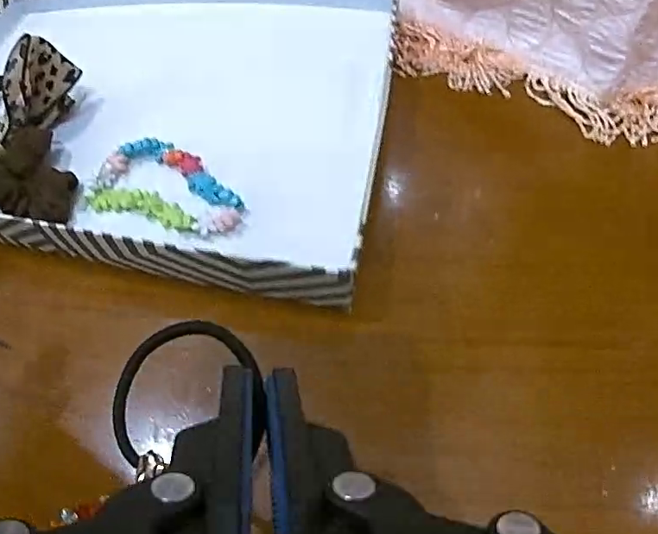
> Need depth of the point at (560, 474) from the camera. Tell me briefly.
About 19.3 centimeters.
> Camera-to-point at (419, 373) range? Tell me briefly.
21.9 centimeters or so.
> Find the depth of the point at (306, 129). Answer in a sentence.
That's 28.4 centimeters.
